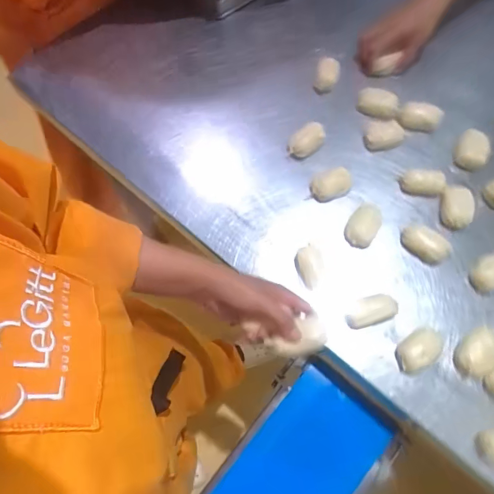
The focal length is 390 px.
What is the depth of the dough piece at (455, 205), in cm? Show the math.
Edges: (456, 185), (456, 230)
Physical size ≈ 6.6 cm
Size in the image = 230 - 185 = 45 px
Distance = focal length · physical size / size in the image = 390 · 6.6 / 45 = 57.2 cm
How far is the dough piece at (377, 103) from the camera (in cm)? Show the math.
Edges: (357, 103), (399, 103)
Physical size ≈ 6.9 cm
Size in the image = 399 - 357 = 42 px
Distance = focal length · physical size / size in the image = 390 · 6.9 / 42 = 64.1 cm
